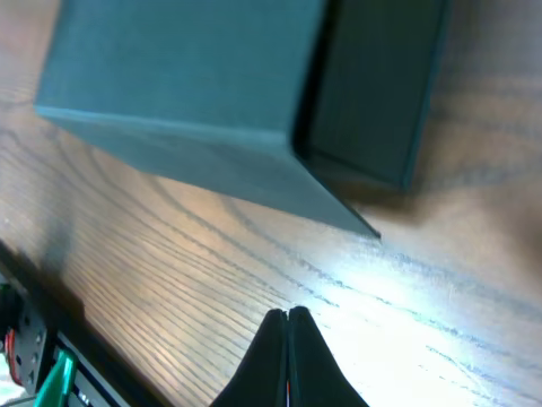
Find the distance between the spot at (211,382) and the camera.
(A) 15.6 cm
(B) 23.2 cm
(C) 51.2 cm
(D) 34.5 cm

B

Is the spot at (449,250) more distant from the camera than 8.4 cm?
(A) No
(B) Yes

B

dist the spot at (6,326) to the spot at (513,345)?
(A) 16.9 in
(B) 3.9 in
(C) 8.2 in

A

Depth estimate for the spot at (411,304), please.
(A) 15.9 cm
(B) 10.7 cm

A

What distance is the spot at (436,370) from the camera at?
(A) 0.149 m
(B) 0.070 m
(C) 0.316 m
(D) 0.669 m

A

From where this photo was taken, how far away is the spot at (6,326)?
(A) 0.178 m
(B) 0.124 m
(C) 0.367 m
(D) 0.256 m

C

